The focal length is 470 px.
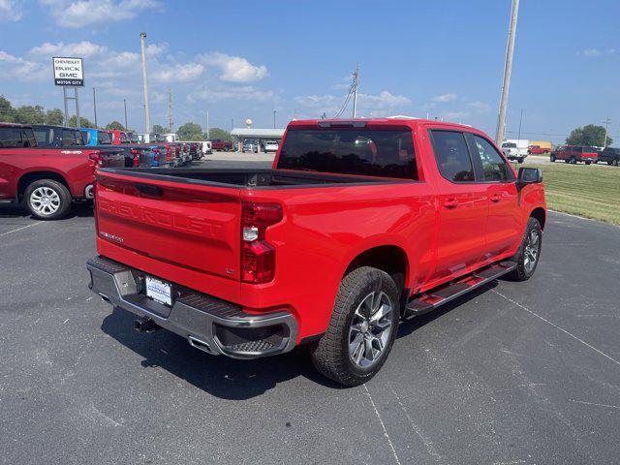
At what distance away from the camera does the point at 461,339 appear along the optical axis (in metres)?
4.29

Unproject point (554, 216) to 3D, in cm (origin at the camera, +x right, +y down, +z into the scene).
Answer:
(614, -40, 1174)

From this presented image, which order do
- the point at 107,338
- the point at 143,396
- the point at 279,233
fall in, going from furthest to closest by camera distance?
the point at 107,338, the point at 143,396, the point at 279,233

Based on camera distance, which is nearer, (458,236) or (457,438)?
(457,438)

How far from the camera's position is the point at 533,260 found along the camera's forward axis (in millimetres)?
6203

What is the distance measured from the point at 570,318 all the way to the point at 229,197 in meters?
4.10

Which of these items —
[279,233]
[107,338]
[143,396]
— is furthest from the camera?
[107,338]

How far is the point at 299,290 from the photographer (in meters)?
2.78

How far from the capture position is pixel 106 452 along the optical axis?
2.62 meters

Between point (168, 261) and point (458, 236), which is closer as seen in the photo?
point (168, 261)

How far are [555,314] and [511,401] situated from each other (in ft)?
7.00

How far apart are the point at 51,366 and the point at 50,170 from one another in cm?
648

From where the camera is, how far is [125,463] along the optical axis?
255cm

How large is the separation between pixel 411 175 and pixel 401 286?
3.08 feet

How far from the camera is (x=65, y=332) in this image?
13.5 ft

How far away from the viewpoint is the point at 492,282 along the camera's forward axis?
20.0 ft

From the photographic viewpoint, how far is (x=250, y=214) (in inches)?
100

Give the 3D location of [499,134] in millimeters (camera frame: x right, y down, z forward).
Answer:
(6431, -3339, 15875)

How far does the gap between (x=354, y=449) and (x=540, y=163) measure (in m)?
51.3

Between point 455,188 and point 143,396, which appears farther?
point 455,188

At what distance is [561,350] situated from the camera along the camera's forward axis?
4145mm

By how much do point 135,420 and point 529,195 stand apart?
494 cm

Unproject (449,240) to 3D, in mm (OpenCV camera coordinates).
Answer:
(1224, 73, 4117)
